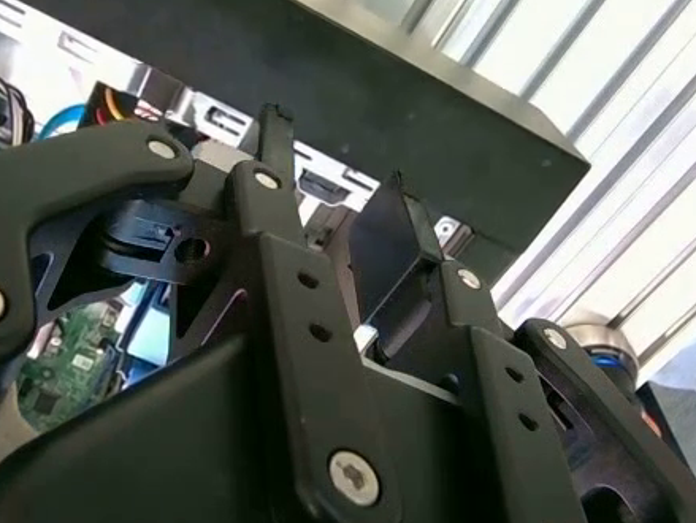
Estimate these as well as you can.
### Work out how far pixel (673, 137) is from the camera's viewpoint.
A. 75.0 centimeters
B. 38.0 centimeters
B. 38.0 centimeters

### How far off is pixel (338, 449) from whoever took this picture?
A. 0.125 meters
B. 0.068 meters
B. 0.068 meters

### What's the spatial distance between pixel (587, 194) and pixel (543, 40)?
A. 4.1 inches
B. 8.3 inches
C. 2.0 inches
A. 4.1 inches

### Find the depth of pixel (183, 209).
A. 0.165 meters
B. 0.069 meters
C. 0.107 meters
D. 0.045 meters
C. 0.107 meters

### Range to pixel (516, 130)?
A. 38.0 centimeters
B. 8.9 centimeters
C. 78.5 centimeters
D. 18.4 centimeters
D. 18.4 centimeters

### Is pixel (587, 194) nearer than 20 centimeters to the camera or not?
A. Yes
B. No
B. No

